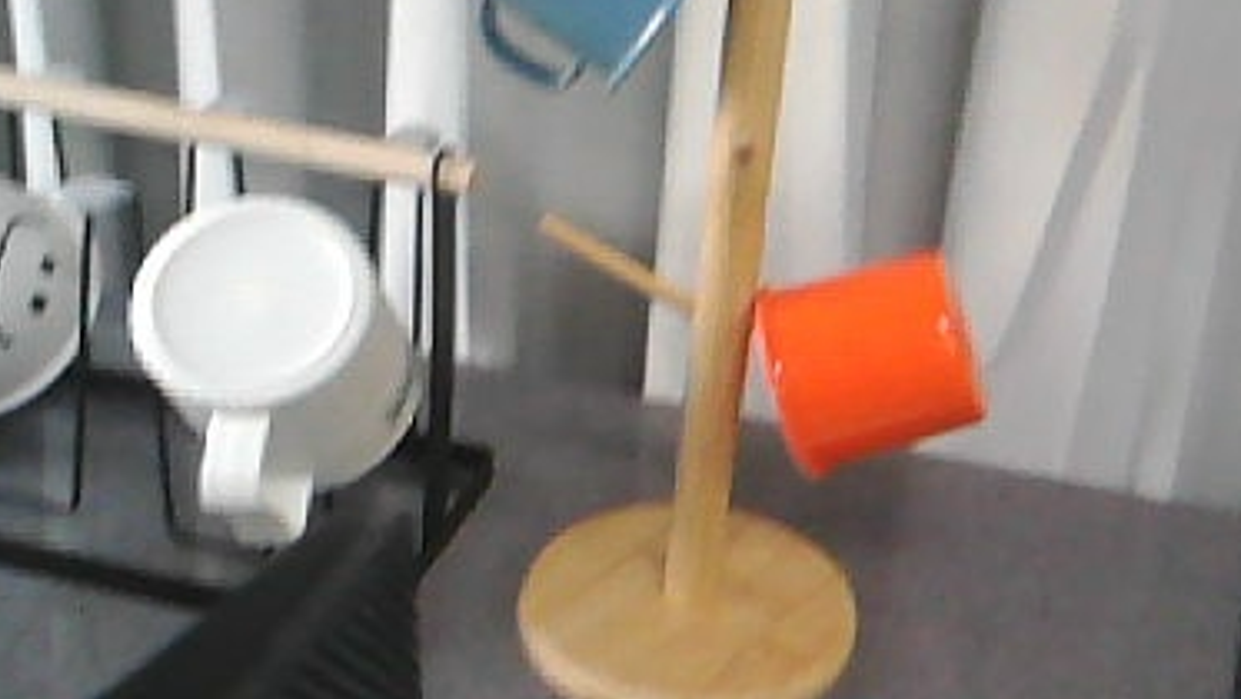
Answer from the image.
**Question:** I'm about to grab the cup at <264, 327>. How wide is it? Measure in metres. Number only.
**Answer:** 0.074

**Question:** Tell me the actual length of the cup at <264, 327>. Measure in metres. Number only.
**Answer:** 0.106

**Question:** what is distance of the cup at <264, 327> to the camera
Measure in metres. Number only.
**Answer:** 0.539

